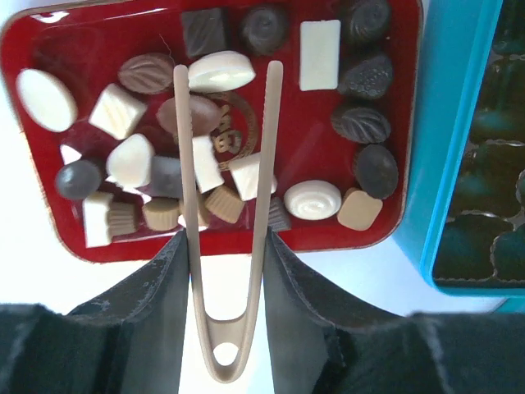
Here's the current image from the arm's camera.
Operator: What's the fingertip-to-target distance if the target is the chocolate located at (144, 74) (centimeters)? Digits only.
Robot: 11.6
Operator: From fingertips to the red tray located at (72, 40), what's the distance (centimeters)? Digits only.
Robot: 15.9
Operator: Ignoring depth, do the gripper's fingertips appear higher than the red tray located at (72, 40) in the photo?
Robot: no
